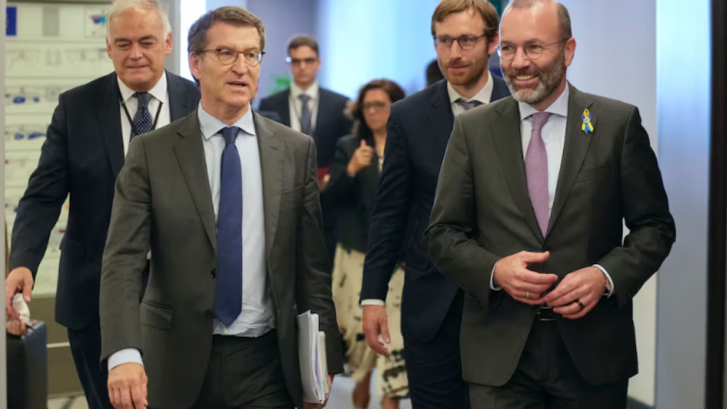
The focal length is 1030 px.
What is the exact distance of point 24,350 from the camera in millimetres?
4477

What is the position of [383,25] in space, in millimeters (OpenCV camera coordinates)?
(213, -1884, 10820)

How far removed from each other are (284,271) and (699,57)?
5.13 ft

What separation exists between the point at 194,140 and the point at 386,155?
34.2 inches

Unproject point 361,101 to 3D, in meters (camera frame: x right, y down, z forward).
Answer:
(-0.01, -0.59, 5.97)

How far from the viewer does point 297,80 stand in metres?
6.90

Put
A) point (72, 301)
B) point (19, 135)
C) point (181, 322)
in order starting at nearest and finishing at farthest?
point (181, 322)
point (72, 301)
point (19, 135)

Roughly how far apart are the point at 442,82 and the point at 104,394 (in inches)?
62.1

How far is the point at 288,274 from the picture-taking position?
275 centimetres

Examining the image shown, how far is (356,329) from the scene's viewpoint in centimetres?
593

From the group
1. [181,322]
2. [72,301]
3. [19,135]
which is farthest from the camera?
[19,135]

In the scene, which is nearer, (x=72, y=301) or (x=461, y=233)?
(x=461, y=233)

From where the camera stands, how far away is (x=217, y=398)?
8.82 feet

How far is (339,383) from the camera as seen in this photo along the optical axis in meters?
6.84

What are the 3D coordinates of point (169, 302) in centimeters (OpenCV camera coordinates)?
(-51, 26, 271)

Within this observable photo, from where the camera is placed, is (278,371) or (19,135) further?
(19,135)

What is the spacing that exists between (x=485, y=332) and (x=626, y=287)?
0.38m

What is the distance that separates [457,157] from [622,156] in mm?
436

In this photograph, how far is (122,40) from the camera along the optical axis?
3.56 metres

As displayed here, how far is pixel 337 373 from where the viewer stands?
9.47ft

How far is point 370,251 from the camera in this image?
11.7ft

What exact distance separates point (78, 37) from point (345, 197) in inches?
68.9

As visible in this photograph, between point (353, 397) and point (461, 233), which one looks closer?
point (461, 233)
